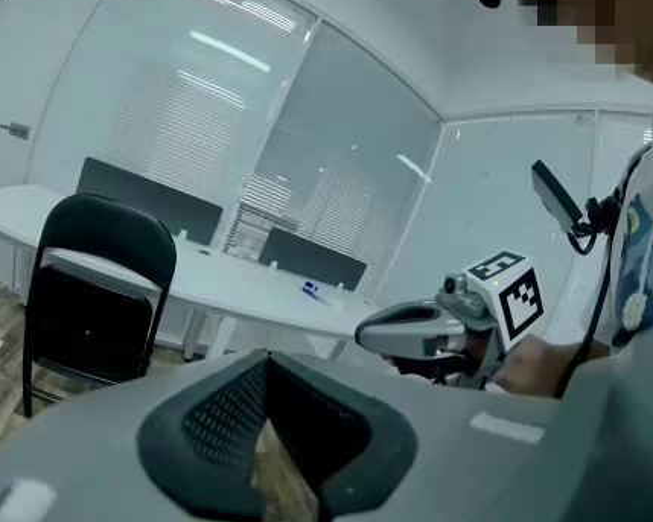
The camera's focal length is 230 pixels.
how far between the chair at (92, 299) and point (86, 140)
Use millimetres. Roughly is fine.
927 mm.
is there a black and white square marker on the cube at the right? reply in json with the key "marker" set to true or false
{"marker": true}
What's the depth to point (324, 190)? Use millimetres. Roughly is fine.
1458 mm.
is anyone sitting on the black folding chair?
no, the chair is empty.
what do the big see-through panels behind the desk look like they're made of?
glass
